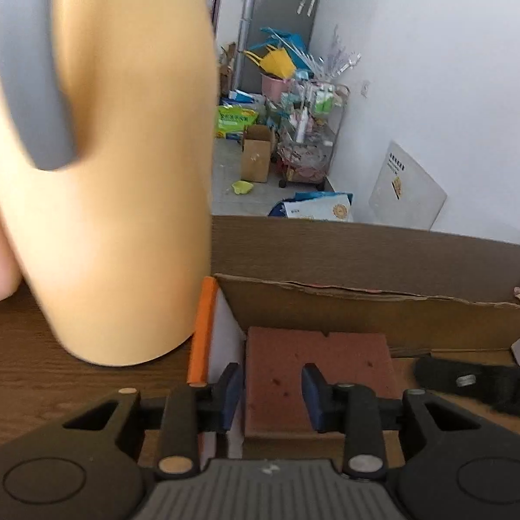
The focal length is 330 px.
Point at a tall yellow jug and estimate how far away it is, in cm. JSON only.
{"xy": [94, 97], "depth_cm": 8.9}
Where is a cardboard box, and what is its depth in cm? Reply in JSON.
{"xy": [258, 138], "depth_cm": 185.1}
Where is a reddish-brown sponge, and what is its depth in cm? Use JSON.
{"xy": [278, 355], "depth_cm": 20.8}
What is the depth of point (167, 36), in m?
0.095
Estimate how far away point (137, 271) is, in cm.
16.2
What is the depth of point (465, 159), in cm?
81.5
